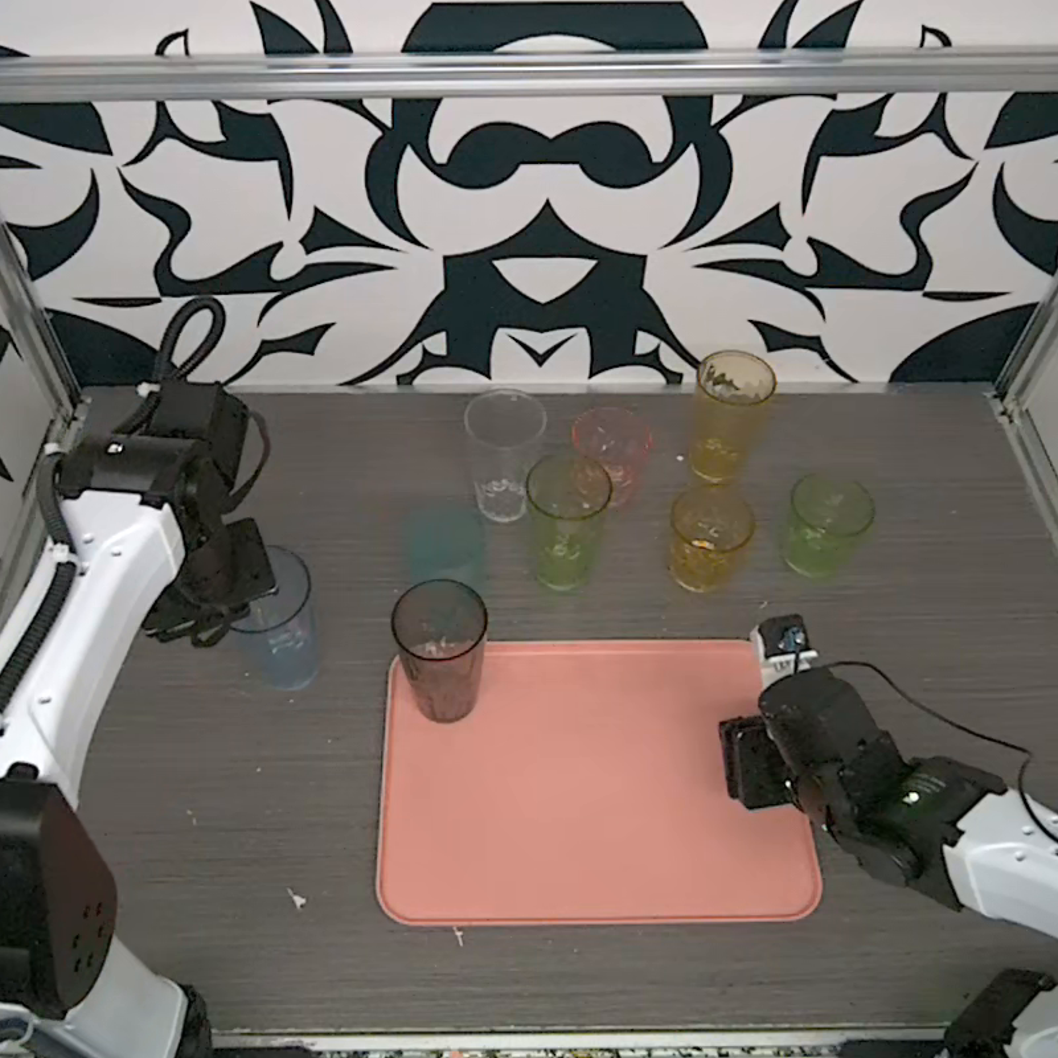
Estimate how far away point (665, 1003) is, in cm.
80.6
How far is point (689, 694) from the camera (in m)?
0.978
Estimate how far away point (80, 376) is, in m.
1.275
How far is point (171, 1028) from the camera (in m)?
0.641
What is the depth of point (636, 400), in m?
1.254
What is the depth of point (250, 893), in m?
0.864
